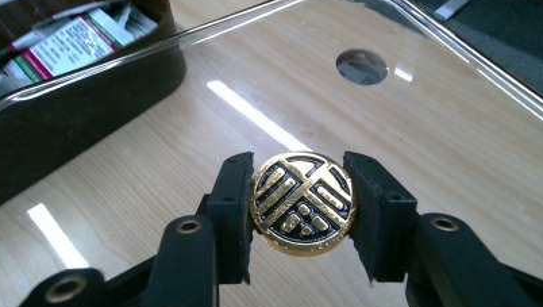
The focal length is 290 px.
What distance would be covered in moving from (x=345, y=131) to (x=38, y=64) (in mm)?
235

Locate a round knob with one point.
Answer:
(304, 203)

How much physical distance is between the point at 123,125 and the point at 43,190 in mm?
72

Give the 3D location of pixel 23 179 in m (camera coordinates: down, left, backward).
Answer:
(0.018, 0.172, -0.203)

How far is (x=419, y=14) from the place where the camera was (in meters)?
0.328

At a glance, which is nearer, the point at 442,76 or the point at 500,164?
the point at 500,164

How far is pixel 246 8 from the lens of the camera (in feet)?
1.072

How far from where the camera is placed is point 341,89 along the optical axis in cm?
26.9

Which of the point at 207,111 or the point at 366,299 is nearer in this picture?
the point at 366,299

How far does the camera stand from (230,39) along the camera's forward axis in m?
0.300

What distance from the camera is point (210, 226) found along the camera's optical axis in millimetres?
68

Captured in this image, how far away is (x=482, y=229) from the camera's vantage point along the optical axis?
204mm

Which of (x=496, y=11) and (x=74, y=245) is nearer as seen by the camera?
(x=74, y=245)

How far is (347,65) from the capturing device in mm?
287

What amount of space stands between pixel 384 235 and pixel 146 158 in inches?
7.85

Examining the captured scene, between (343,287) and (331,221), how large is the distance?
12.4 cm

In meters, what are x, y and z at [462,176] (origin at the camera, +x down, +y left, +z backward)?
(0.018, -0.148, -0.225)

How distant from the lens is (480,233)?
7.99 inches
